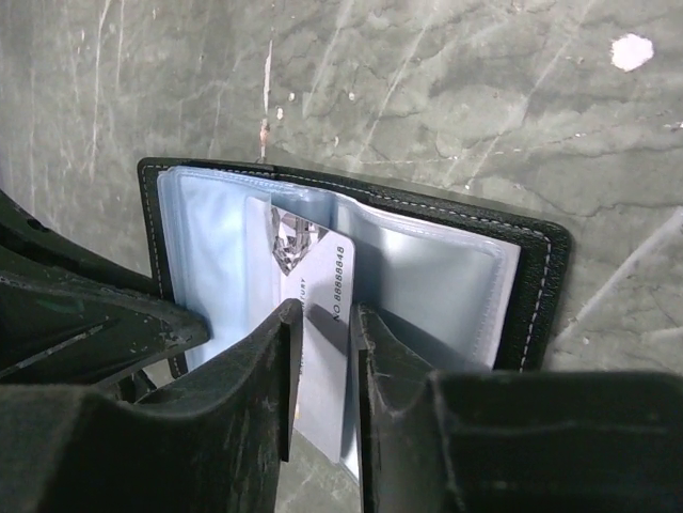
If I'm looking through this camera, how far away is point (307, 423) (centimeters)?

It's roughly 17.5 cm from the lens.

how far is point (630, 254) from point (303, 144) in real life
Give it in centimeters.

I'd say 10.6 cm.

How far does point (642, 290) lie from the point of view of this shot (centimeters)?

Close to 9.7 cm.

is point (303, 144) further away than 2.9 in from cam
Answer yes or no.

Yes.

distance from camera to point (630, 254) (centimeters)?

It's about 9.7 cm away.

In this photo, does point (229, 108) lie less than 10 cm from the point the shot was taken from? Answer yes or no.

No.

